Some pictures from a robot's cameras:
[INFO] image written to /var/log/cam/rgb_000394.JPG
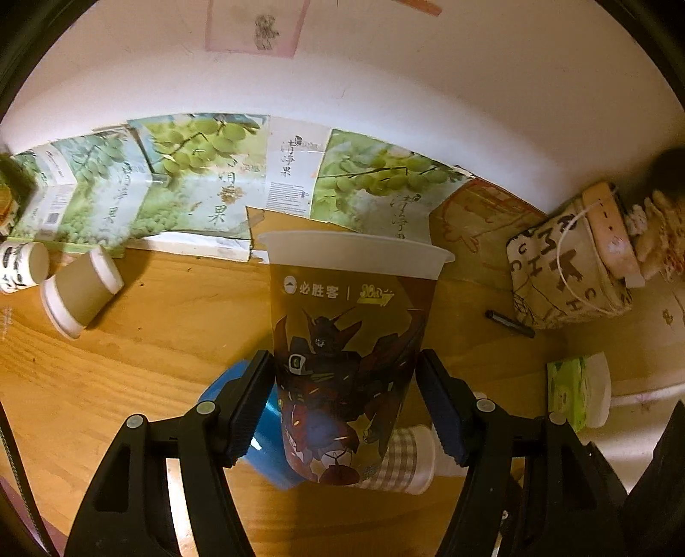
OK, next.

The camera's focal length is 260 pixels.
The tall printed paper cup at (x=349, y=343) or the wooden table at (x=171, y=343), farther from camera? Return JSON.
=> {"estimate": "wooden table"}
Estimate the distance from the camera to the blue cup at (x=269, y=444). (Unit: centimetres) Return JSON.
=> {"estimate_cm": 16.1}
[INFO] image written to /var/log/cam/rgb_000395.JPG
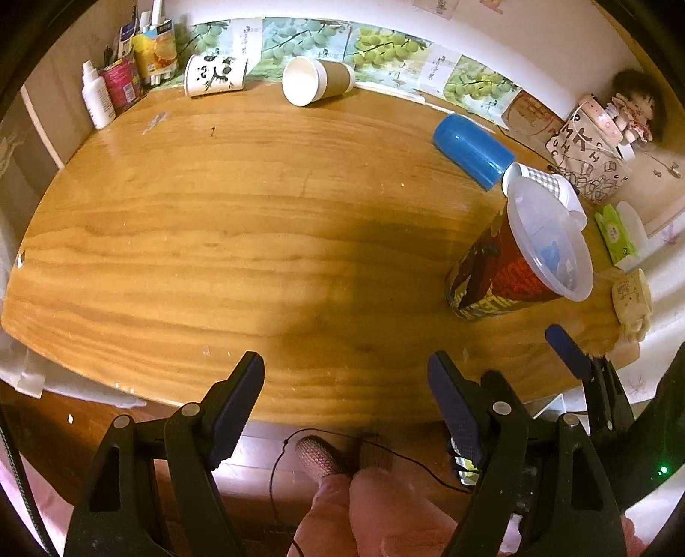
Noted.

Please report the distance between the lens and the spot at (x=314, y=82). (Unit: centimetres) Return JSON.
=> {"estimate_cm": 24.9}
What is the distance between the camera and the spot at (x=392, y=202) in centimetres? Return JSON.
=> {"estimate_cm": 24.8}
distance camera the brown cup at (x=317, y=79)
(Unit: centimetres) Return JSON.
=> {"estimate_cm": 24.2}
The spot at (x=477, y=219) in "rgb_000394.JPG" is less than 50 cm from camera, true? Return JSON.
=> {"estimate": true}
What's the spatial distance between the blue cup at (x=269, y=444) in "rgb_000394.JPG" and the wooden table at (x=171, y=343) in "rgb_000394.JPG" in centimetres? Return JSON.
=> {"estimate_cm": 13.6}
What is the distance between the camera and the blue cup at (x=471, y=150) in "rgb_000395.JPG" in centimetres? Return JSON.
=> {"estimate_cm": 25.7}
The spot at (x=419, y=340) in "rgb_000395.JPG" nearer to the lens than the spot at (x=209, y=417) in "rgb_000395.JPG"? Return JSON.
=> {"estimate": false}
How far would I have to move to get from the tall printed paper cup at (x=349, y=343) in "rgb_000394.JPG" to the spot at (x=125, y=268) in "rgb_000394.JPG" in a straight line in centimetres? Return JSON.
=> {"estimate_cm": 27.3}
